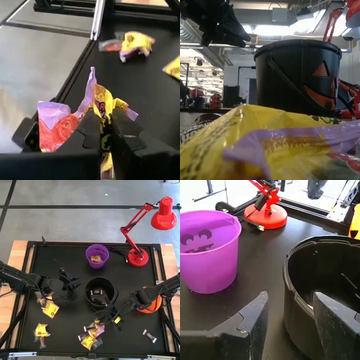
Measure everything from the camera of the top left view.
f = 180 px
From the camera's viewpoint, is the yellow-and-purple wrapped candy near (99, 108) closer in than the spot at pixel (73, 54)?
Yep.

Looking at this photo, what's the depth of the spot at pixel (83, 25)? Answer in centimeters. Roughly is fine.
Roughly 191 cm.

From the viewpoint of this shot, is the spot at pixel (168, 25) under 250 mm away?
Nope.

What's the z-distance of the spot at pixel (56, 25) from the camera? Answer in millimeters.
Roughly 1978 mm.

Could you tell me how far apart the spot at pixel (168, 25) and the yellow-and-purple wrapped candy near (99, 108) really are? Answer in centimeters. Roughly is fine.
Roughly 49 cm.

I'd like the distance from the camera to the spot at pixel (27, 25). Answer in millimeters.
Roughly 2053 mm.

